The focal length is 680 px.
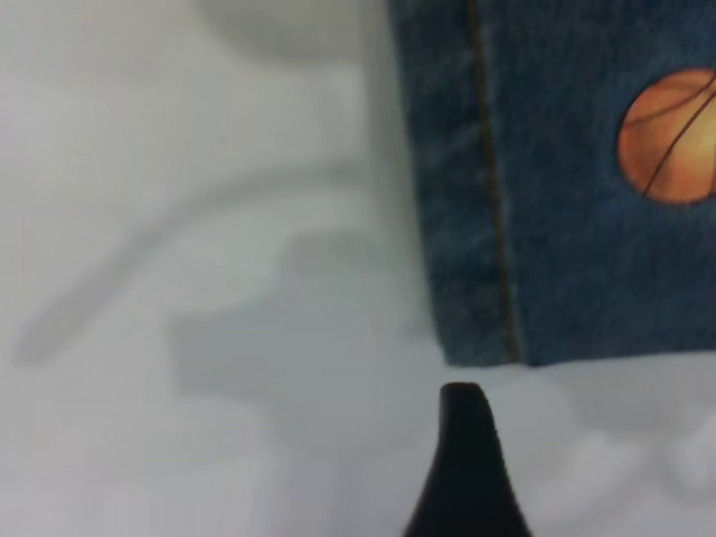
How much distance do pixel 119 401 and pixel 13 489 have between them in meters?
0.04

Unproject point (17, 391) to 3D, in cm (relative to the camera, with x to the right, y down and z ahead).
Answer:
(-8.7, 2.9, 17.3)

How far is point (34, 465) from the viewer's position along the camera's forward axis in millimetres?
179

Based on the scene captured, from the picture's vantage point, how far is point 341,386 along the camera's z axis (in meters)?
0.18

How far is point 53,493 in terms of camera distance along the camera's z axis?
18.1 centimetres

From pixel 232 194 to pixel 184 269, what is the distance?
22 mm

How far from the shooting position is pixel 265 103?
0.16 meters

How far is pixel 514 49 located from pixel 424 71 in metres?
0.02

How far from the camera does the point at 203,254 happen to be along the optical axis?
16.5cm

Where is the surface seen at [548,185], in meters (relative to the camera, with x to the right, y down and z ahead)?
(0.041, -0.020, 0.154)

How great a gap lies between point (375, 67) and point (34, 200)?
8.4cm

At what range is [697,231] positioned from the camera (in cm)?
15.9

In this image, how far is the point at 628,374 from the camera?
17.9 centimetres

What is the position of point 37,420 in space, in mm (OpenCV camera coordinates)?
(-83, 37, 175)

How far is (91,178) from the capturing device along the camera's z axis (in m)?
0.16

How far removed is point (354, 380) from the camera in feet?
0.58

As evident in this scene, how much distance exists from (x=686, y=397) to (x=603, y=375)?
0.02 metres

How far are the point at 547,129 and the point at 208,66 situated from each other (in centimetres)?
7.6
